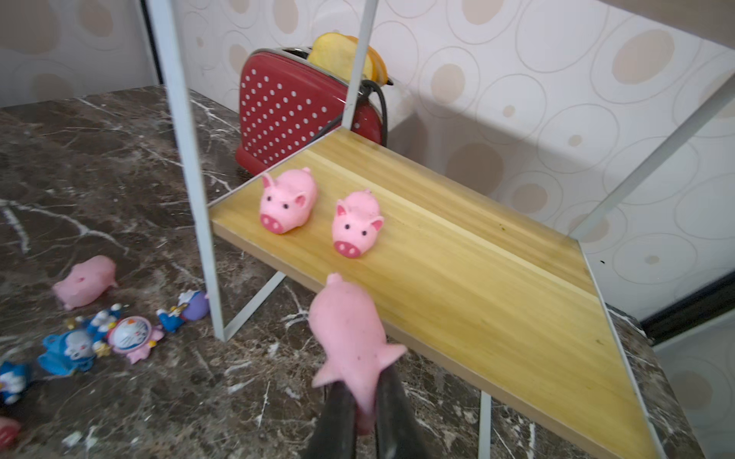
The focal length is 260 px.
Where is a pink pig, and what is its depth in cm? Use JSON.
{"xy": [289, 193], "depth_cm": 16.0}
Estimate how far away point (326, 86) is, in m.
0.323
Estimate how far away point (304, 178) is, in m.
0.174
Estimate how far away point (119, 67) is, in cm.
57.5
